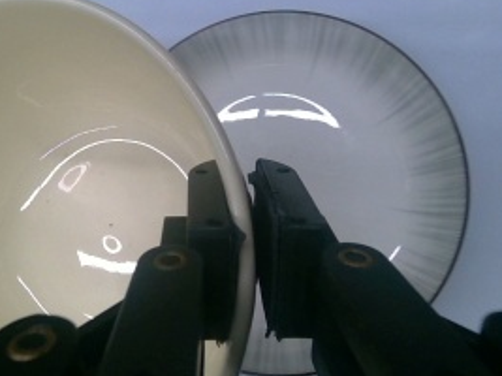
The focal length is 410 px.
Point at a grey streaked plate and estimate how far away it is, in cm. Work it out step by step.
Position in the image: (371, 130)
Opposite edges: (205, 28), (465, 211)
Apparent size = √((465 - 205)² + (211 - 28)²) = 318 px
True size ≈ 16.2 cm
Distance from the camera = focal length · true size / apparent size = 410 · 16.2 / 318 = 20.9 cm
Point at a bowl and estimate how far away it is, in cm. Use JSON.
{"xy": [14, 205], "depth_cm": 16.5}
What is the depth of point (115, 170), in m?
0.15
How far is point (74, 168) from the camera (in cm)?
15.7
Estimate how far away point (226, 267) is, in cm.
7.2
